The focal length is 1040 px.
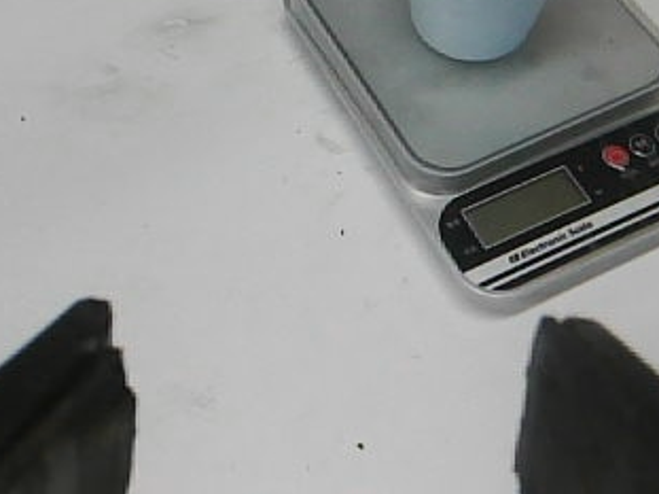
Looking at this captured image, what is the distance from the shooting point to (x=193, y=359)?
0.433 m

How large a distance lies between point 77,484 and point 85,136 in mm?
402

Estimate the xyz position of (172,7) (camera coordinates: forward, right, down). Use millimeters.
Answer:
(528, -81, -123)

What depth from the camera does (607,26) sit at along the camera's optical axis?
47.6 cm

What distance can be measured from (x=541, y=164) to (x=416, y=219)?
6.0 cm

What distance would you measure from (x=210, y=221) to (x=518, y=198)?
0.445 ft

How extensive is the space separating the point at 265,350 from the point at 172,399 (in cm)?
4.2

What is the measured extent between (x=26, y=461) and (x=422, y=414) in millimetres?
342

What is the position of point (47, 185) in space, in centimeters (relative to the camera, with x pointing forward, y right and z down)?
(47.4, -12.8, -2.8)

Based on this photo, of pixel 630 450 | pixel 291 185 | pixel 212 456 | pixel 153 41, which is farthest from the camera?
pixel 153 41

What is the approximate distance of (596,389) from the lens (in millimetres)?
103

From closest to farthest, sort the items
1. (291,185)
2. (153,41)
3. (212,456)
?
1. (212,456)
2. (291,185)
3. (153,41)

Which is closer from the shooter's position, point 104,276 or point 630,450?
point 630,450

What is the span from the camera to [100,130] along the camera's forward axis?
489 millimetres

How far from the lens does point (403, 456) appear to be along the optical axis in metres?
0.413

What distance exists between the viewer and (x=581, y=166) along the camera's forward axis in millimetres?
454

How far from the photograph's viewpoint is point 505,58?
0.465 metres

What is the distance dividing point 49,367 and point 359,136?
39.5 centimetres

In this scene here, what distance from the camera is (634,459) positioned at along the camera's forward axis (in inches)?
3.71

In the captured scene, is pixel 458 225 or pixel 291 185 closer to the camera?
pixel 458 225

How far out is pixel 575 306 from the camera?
44.5 centimetres

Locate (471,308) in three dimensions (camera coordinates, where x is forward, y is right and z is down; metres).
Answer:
(0.444, 0.060, 0.026)
